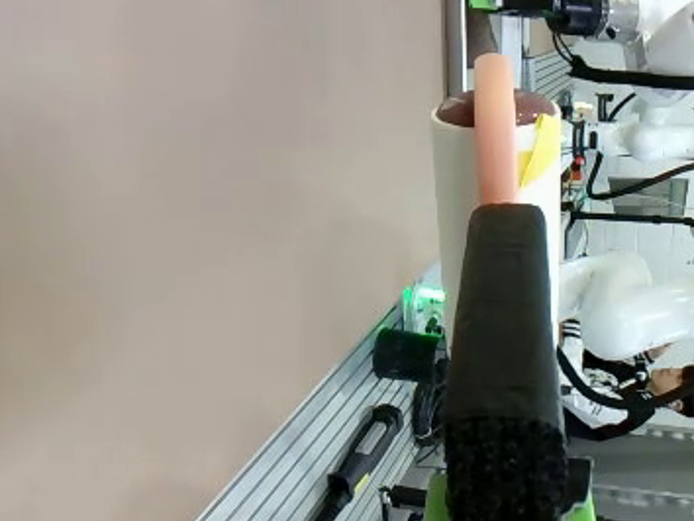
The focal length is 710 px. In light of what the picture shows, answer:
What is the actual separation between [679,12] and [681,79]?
8.9cm

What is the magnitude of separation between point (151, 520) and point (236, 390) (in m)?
0.114

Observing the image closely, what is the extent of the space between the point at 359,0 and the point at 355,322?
291 millimetres

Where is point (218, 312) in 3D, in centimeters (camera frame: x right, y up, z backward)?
(-8.5, -3.3, -46.0)

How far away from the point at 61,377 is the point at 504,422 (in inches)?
11.36

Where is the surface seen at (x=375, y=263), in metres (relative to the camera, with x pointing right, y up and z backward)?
(0.027, -0.003, -0.687)

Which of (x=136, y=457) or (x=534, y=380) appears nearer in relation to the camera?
(x=534, y=380)

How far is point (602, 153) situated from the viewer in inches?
86.81

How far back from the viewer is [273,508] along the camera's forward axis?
0.801 m

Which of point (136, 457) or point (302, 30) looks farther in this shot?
point (302, 30)

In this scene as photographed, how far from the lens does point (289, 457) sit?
0.838 meters

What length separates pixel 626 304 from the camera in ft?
3.331

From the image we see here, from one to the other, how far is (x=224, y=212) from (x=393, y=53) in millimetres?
309

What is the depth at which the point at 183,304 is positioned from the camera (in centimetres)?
42.6

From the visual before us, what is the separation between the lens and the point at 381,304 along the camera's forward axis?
2.319 feet

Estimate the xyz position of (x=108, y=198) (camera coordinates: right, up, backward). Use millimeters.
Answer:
(-126, 32, -360)

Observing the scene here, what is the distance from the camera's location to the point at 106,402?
0.368 meters

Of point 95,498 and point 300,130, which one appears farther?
point 300,130

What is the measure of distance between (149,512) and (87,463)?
6.7 centimetres

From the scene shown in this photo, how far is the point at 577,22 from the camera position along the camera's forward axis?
0.843 metres

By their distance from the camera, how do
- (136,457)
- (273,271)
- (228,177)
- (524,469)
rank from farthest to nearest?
(273,271) > (228,177) > (136,457) > (524,469)

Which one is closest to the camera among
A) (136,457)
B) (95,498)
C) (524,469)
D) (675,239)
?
(524,469)

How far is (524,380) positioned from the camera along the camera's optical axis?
0.111 metres
